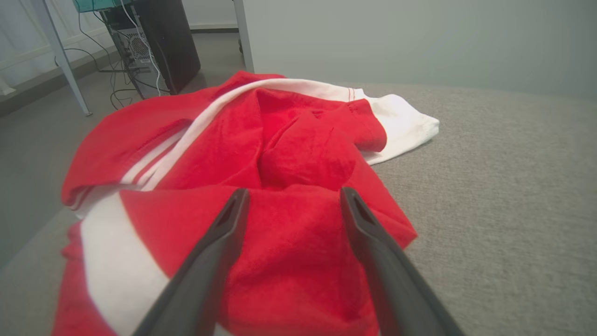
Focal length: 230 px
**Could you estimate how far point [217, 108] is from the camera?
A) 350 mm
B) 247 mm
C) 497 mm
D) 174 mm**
D

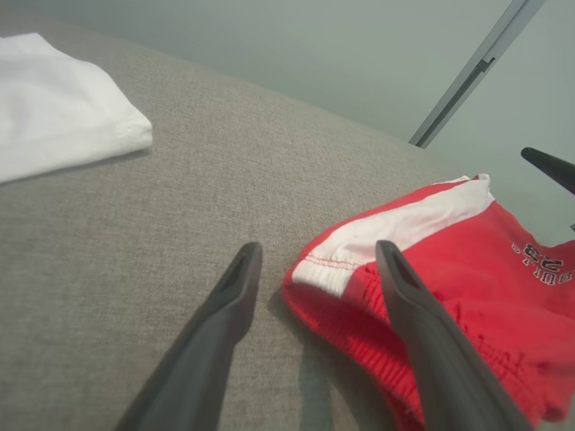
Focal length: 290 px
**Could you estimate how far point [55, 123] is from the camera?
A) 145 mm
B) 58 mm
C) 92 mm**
A

